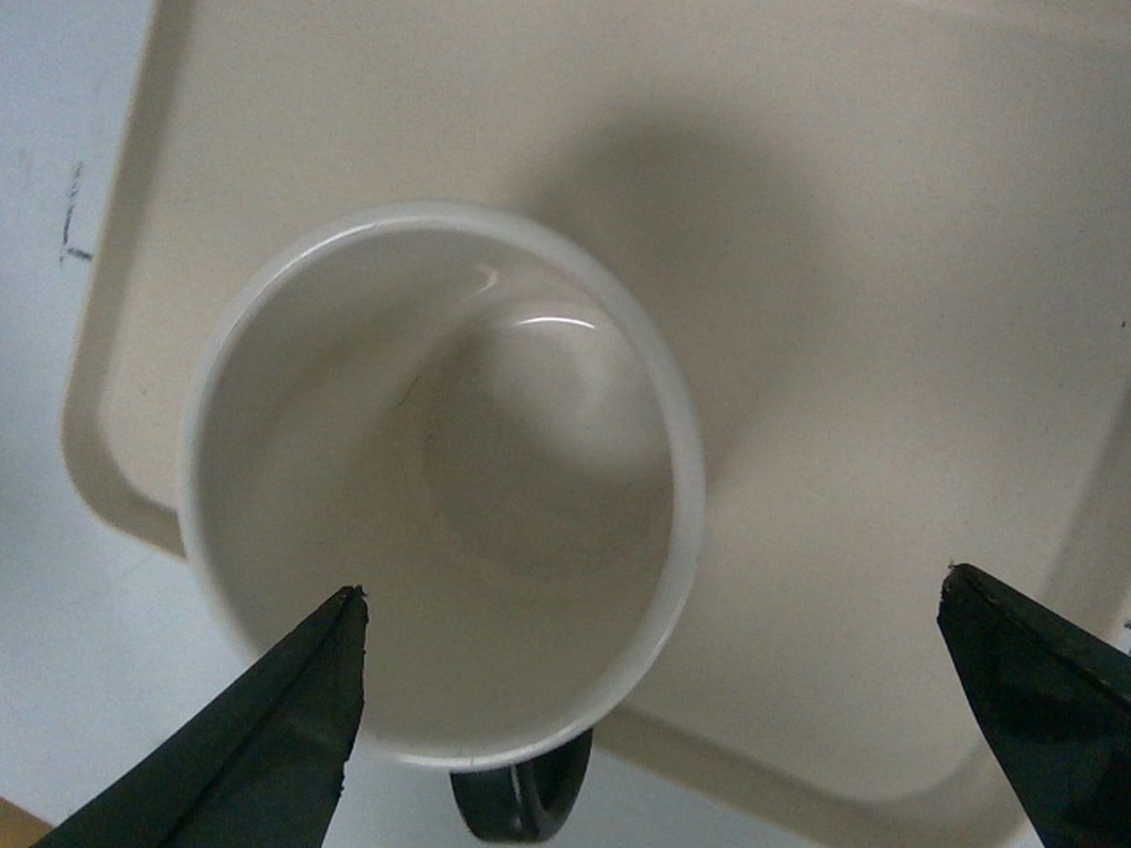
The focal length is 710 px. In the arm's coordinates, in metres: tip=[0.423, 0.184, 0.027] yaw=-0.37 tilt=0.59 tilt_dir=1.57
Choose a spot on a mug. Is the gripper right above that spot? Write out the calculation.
Mug: at (442, 416)
Going straight down, the gripper lands at: (634, 573)
Offset right in the image: about -0.067 m
Offset up in the image: about 0.028 m
Image right, in the arm's axes = (cos(yaw), sin(yaw)) = (cos(-0.37), sin(-0.37)) = (0.932, -0.362)
Image up, in the arm's axes = (-sin(yaw), cos(yaw)) = (0.362, 0.932)
Move = offset right * image right + offset up * image up = -0.067 * (0.932, -0.362) + 0.028 * (0.362, 0.932) = (-0.052, 0.050) m
Target = tip + move = (0.423, 0.184) + (-0.052, 0.050) = (0.371, 0.234) m
Distance to move = sqrt((-0.052)^2 + 0.050^2) = 0.072 m
Lined up (within 0.02 m)? 0.072 >= 0.02, so no
